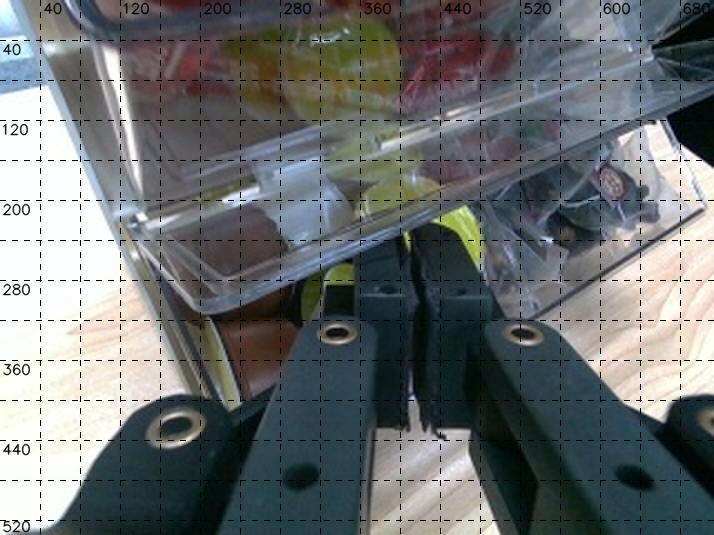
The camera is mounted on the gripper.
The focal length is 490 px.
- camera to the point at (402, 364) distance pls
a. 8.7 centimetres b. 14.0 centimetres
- a
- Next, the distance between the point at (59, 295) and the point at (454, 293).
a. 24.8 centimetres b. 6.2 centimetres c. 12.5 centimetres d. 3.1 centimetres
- a
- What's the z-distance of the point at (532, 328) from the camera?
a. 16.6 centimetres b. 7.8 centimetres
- b
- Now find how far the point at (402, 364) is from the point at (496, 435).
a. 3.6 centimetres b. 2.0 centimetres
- b
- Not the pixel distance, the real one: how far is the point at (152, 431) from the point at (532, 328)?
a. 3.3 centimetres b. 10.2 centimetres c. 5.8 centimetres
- c
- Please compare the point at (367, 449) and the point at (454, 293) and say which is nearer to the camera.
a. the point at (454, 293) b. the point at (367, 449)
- b
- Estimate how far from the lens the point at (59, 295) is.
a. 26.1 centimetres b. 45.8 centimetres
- a
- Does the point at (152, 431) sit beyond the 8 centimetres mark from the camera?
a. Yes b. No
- b
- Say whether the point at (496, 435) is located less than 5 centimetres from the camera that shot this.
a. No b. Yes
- a
